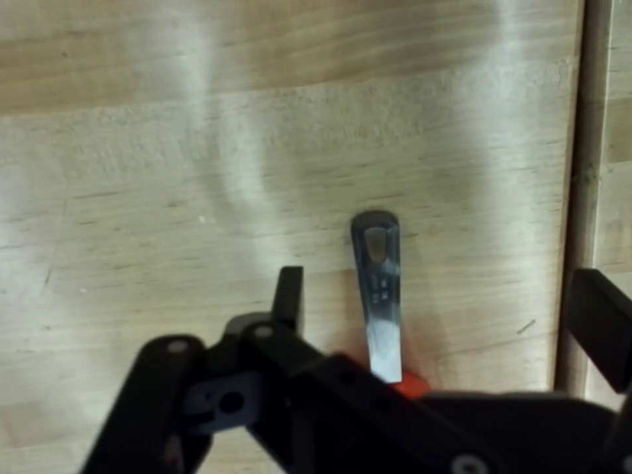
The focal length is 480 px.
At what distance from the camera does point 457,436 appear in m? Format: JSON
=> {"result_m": 0.073}
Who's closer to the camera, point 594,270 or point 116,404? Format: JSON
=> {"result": "point 116,404"}
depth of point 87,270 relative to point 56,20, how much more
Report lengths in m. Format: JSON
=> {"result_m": 0.035}
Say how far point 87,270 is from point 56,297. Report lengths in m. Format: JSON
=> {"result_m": 0.020}
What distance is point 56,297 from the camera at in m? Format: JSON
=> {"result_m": 0.220}
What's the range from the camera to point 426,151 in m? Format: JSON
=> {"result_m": 0.192}
